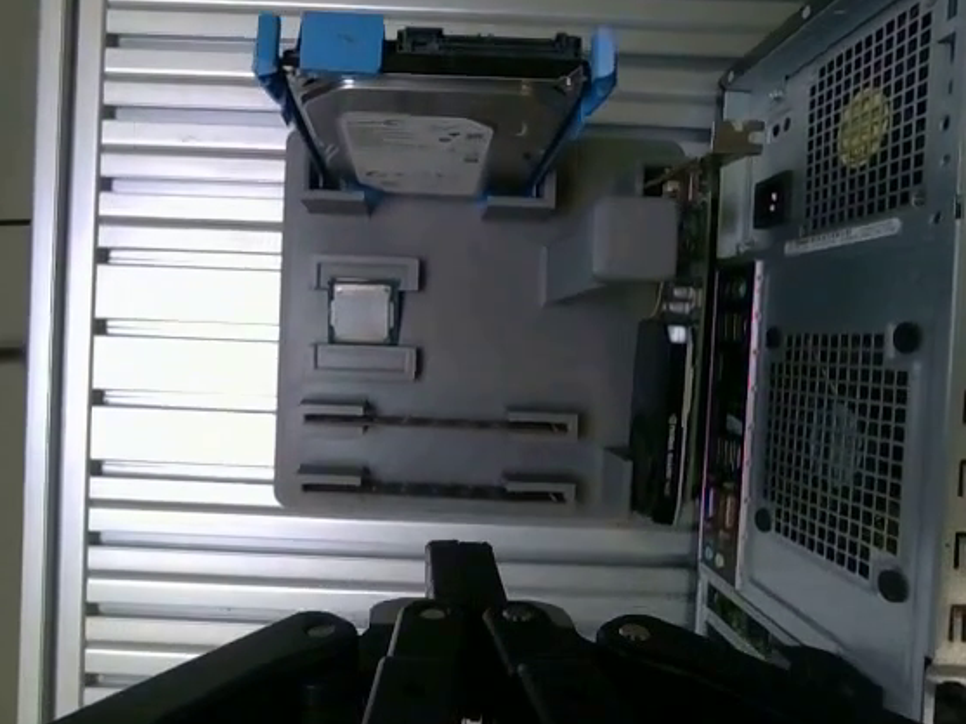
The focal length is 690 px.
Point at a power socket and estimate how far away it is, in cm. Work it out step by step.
Pixel: (772, 200)
Edges: (770, 229), (774, 175)
Size in pixels = √((774 − 770)² + (229 − 175)²) = 54 px
Real size ≈ 2.6 cm
Distance = focal length × real size ÷ size in pixels = 690 × 2.6 ÷ 54 = 33.2 cm
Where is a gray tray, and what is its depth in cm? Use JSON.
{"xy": [448, 363], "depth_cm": 36.8}
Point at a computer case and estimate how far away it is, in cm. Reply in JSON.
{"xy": [829, 363], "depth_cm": 26.4}
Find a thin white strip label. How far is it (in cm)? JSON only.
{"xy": [845, 238], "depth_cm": 25.7}
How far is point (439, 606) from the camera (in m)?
0.118
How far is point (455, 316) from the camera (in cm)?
36.9
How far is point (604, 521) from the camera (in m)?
0.375
